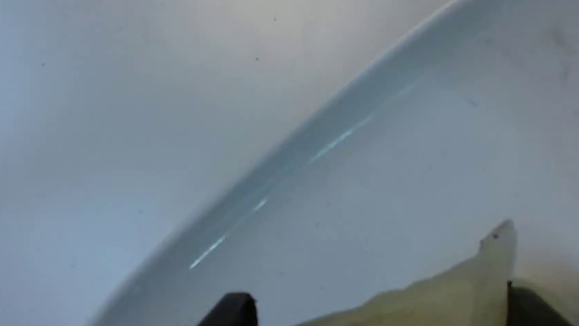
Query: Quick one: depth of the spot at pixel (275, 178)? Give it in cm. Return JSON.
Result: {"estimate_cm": 20.7}
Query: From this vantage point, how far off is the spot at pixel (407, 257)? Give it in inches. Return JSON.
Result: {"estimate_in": 7.7}
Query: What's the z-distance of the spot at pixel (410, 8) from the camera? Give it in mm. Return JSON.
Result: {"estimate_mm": 196}
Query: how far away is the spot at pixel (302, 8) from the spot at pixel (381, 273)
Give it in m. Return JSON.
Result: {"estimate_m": 0.091}
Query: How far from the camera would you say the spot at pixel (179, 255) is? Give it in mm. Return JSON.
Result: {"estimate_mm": 218}
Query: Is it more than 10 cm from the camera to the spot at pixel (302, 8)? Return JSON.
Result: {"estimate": true}
